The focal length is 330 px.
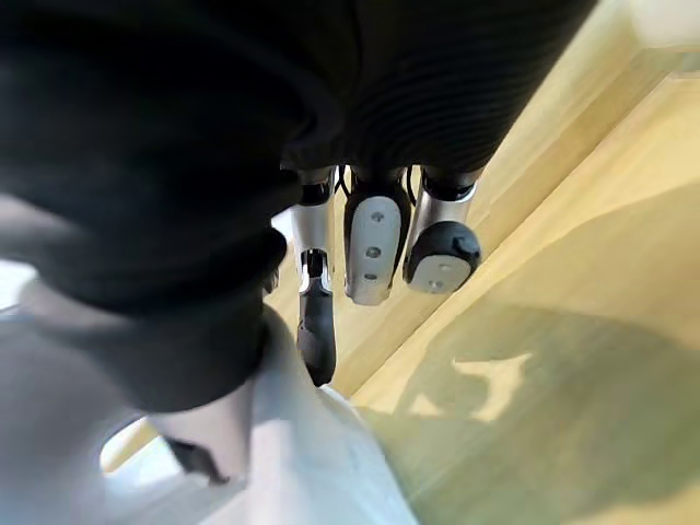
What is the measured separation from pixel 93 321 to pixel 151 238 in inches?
0.67

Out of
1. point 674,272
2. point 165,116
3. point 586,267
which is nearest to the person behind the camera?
point 165,116

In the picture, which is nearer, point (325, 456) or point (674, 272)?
point (325, 456)

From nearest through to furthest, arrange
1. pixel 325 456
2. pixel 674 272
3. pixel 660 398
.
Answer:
pixel 325 456 → pixel 660 398 → pixel 674 272

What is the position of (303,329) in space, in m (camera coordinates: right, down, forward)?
(-0.012, 0.018, 0.109)

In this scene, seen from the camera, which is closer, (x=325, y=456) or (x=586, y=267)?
(x=325, y=456)

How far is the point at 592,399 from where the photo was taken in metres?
0.10

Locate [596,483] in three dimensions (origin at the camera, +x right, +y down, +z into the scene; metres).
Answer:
(0.069, 0.056, 0.088)

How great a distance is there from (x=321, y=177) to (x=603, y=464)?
0.370 ft

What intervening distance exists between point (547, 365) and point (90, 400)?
14.1cm

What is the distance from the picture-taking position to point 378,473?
0.367 ft

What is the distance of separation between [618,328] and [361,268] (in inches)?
3.59

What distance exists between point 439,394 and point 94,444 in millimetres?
131

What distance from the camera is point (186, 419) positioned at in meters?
0.07

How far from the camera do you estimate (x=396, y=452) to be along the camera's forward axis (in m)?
0.15

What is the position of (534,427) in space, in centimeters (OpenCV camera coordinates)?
(6.5, 5.1, 11.1)

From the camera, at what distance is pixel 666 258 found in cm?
11.9

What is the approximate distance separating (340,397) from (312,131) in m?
0.10

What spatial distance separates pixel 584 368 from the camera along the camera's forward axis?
113 millimetres

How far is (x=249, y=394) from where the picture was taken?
72 millimetres

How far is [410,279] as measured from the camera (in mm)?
113

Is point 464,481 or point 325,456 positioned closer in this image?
point 325,456

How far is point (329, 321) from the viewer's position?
0.378 feet
